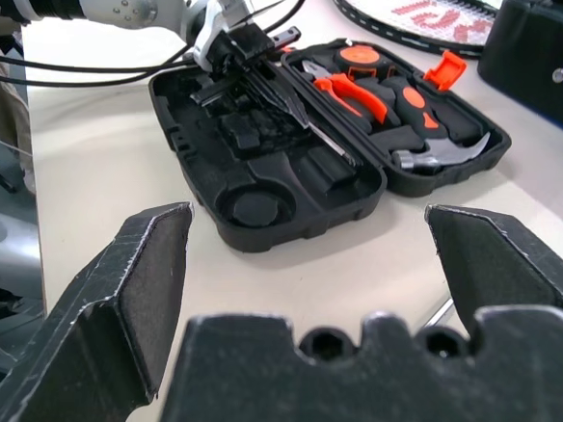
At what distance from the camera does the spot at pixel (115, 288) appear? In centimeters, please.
roughly 6.1 cm
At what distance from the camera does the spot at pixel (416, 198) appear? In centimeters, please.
roughly 32.1 cm
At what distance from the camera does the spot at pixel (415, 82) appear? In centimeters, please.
roughly 40.8 cm
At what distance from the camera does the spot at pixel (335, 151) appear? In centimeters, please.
roughly 32.7 cm
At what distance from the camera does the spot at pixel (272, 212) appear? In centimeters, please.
roughly 27.3 cm
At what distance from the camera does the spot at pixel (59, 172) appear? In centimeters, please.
roughly 32.0 cm
